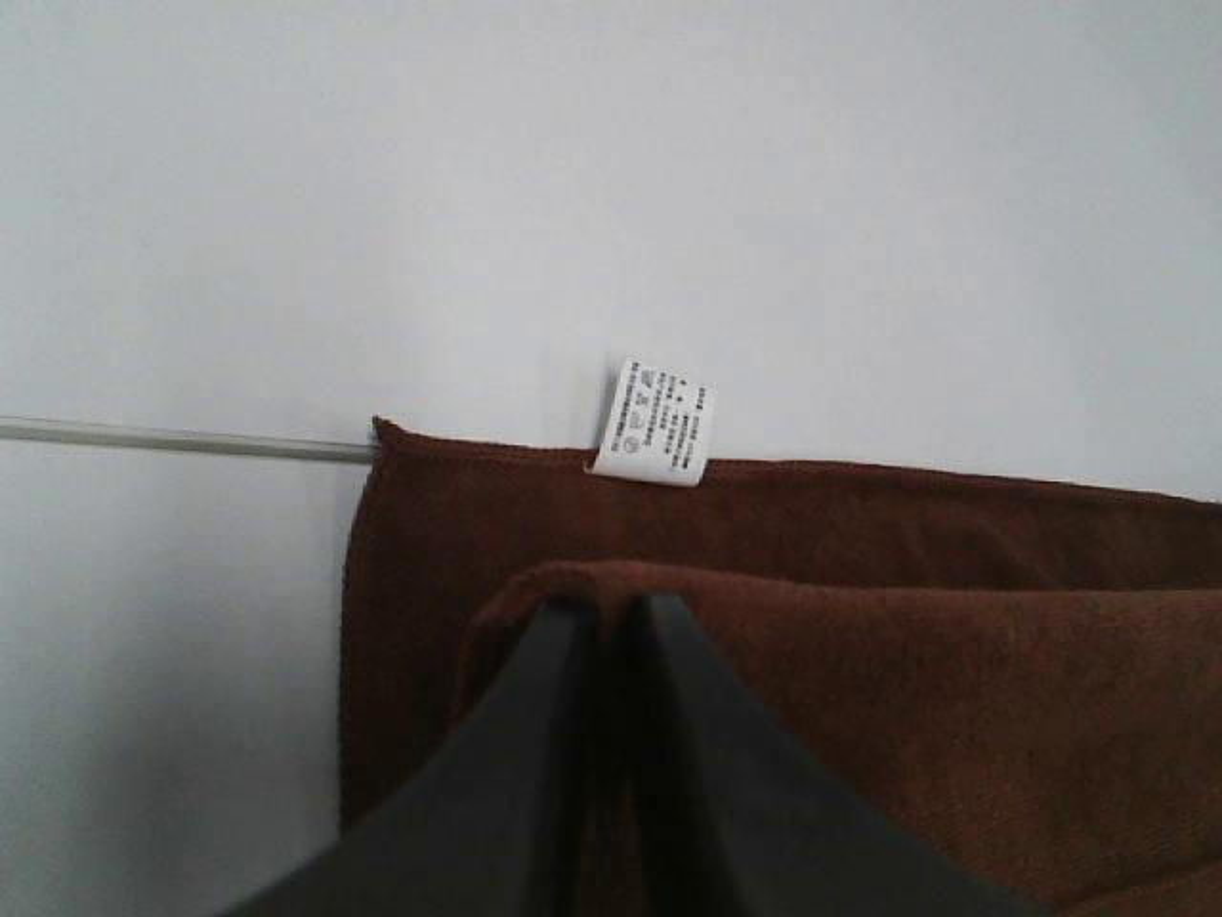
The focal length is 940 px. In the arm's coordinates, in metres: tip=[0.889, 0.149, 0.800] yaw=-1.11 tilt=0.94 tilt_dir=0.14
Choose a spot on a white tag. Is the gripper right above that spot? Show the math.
White tag: at (653, 423)
Going straight down, the gripper lands at: (607, 664)
Gap right in the image: about 0.043 m
Gap up in the image: about 0.077 m
Image right, in the arm's axes = (cos(yaw), sin(yaw)) = (cos(-1.11), sin(-1.11)) = (0.445, -0.896)
Image up, in the arm's axes = (-sin(yaw), cos(yaw)) = (0.896, 0.445)
Move = gap right * image right + gap up * image up = 0.043 * (0.445, -0.896) + 0.077 * (0.896, 0.445) = (0.088, -0.004) m
New position = tip + move = (0.889, 0.149) + (0.088, -0.004) = (0.977, 0.145) m
Distance to move = sqrt(0.088^2 + (-0.004)^2) = 0.088 m
Lined up (within 0.02 m)? 0.088 >= 0.02, so no
